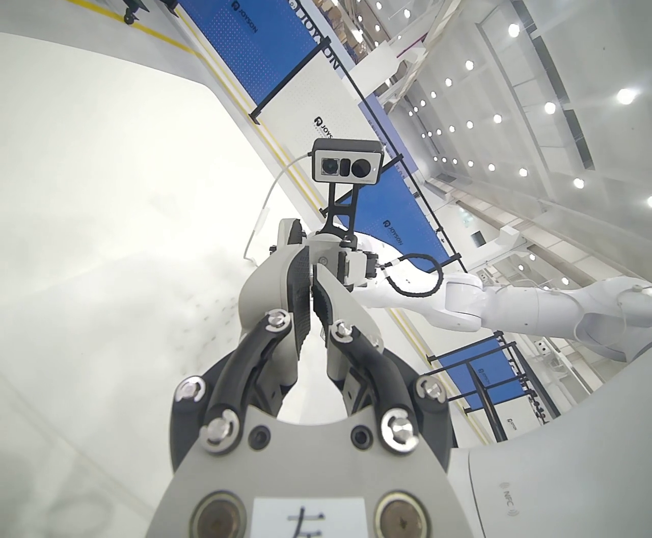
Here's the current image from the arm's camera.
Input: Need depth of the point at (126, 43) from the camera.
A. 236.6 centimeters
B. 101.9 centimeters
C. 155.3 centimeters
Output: C
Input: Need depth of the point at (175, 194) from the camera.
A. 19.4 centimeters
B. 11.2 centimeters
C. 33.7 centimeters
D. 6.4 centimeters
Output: C
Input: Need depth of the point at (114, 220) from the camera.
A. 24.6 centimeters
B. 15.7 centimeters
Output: A
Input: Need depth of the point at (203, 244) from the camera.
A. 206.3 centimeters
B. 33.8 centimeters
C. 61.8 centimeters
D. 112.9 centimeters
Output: B
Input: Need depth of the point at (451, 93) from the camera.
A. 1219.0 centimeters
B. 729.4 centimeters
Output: B
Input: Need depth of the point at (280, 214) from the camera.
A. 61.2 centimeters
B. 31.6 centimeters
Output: A
